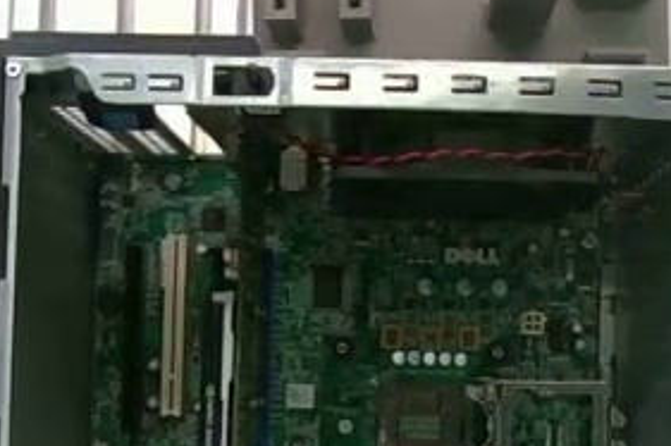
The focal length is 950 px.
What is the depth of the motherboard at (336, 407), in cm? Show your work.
Actual size ≈ 24.7 cm
Endpoints: (94, 400), (617, 417)
Size in pixels = √((617 − 94)² + (417 − 400)²) = 523 px
Depth = focal length × actual size / size in pixels = 950 × 24.7 / 523 = 44.9 cm
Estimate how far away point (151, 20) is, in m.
0.481
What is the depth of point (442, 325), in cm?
45.7
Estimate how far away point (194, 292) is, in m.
0.451
